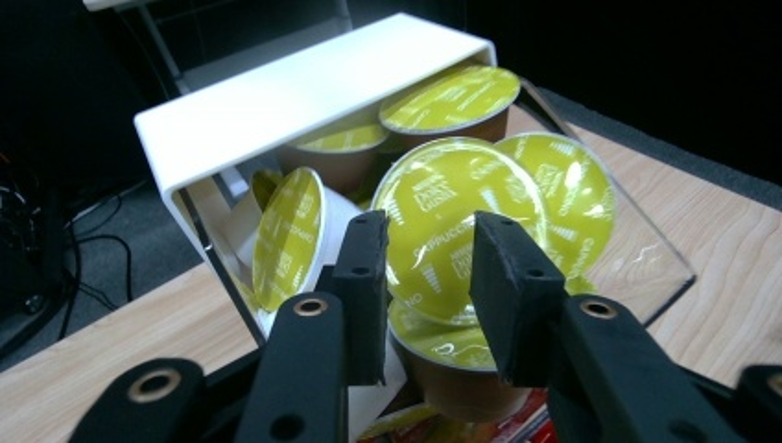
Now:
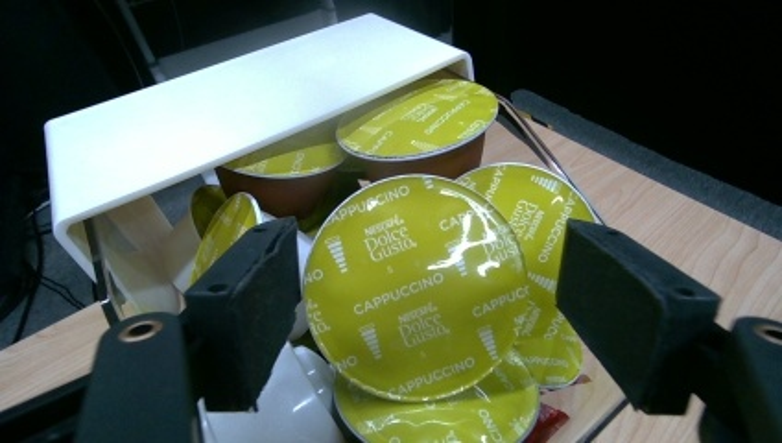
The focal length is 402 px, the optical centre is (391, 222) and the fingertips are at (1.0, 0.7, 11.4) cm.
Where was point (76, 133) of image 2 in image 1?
[162, 124]
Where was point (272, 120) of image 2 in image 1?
[325, 105]
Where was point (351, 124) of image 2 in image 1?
[392, 107]
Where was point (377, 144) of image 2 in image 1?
[416, 121]
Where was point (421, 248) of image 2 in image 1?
[460, 196]
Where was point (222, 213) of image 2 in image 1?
[282, 187]
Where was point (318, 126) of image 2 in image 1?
[363, 109]
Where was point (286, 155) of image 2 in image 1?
[338, 135]
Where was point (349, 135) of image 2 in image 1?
[391, 116]
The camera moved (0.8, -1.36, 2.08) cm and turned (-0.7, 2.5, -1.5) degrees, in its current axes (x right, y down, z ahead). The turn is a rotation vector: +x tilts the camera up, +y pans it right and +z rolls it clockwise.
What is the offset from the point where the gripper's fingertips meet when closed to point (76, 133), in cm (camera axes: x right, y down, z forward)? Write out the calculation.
Match in image 1: (162, 124)
Lens distortion: small
Without the rotation = (162, 124) rotated by (0.7, -2.5, 1.5) degrees = (140, 110)
Disparity in x = 140 - 76 = 64 px
Pixels from centre = 140 - 391 = -251 px
Depth = (focal length * move right - pixels from centre * move ahead) / disparity = (402 * 0.8 - (-251) * 2.08) / 64 = (321.6 - (-522.08)) / 64 = 843.68 / 64 = 13.2 cm
Right of the camera: about -10.5 cm
Down from the camera: about -2.9 cm
Offset = (right, down, depth) - fingertips = (-10.5, -2.9, 13.2) - (1.0, 0.7, 11.4) = (-11.5, -3.6, 1.8) cm
Between the fingers? no
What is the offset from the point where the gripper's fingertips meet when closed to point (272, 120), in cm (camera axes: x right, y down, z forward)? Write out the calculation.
Match in image 1: (325, 105)
Lens distortion: small
Without the rotation = (325, 105) rotated by (0.7, -2.5, 1.5) degrees = (310, 97)
Disparity in x = 310 - 272 = 38 px
Pixels from centre = 310 - 391 = -81 px
Depth = (focal length * move right - pixels from centre * move ahead) / disparity = (402 * 0.8 - (-81) * 2.08) / 38 = (321.6 - (-168.48)) / 38 = 490.08 / 38 = 12.9 cm
Right of the camera = (x - centre x) * depth / focal length = (272 - 391) * 12.9 / 402 = -3.8 cm
Down from the camera = (y - centre y) * depth / focal length = (120 - 222) * 12.9 / 402 = -3.3 cm
Offset = (right, down, depth) - fingertips = (-3.8, -3.3, 12.9) - (1.0, 0.7, 11.4) = (-4.8, -4.0, 1.5) cm
Between the fingers? no
